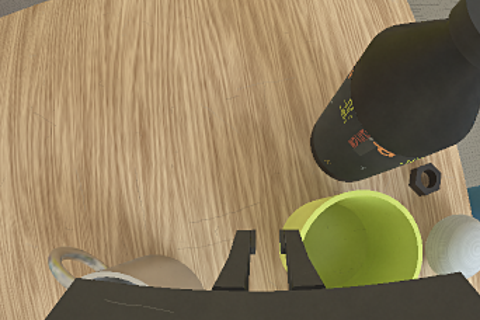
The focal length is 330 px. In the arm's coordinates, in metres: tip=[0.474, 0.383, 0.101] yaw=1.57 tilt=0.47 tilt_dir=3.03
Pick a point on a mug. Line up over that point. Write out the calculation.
Mug: pixel (358, 239)
Where the gripper would land: (259, 225)
Offset right in the image ≈ 0.081 m
Offset up in the image ≈ -0.014 m
Image right, in the arm's axes = (cos(yaw), sin(yaw)) = (cos(1.57), sin(1.57)) = (0.001, 1.000)
Image up, in the arm's axes = (-sin(yaw), cos(yaw)) = (-1.000, 0.001)
Move = offset right × image right + offset up × image up = 0.081 × (0.001, 1.000) + (-0.014) × (-1.000, 0.001) = (0.014, 0.081) m
Goal = tip + move = (0.474, 0.383) + (0.014, 0.081) = (0.488, 0.464) m
Length of the move = √(0.014² + 0.081²) = 0.082 m
Already lined up (within 0.02 m)? 0.082 ≥ 0.02, so no
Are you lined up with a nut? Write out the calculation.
Nut: pixel (431, 176)
Where the gripper would land: (259, 225)
Offset right in the image ≈ 0.154 m
Offset up in the image ≈ 0.036 m
Image right, in the arm's axes = (cos(yaw), sin(yaw)) = (cos(1.57), sin(1.57)) = (0.001, 1.000)
Image up, in the arm's axes = (-sin(yaw), cos(yaw)) = (-1.000, 0.001)
Move = offset right × image right + offset up × image up = 0.154 × (0.001, 1.000) + 0.036 × (-1.000, 0.001) = (-0.036, 0.154) m
Goal = tip + move = (0.474, 0.383) + (-0.036, 0.154) = (0.438, 0.537) m
Length of the move = √((-0.036)² + 0.154²) = 0.158 m
Lined up (within 0.02 m)? 0.158 ≥ 0.02, so no
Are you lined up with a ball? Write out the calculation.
Ball: pixel (458, 246)
Where the gripper would land: (259, 225)
Offset right in the image ≈ 0.147 m
Offset up in the image ≈ -0.025 m
Image right, in the arm's axes = (cos(yaw), sin(yaw)) = (cos(1.57), sin(1.57)) = (0.001, 1.000)
Image up, in the arm's axes = (-sin(yaw), cos(yaw)) = (-1.000, 0.001)
Move = offset right × image right + offset up × image up = 0.147 × (0.001, 1.000) + (-0.025) × (-1.000, 0.001) = (0.025, 0.147) m
Goal = tip + move = (0.474, 0.383) + (0.025, 0.147) = (0.499, 0.530) m
Length of the move = √(0.025² + 0.147²) = 0.149 m
Lined up (within 0.02 m)? 0.149 ≥ 0.02, so no
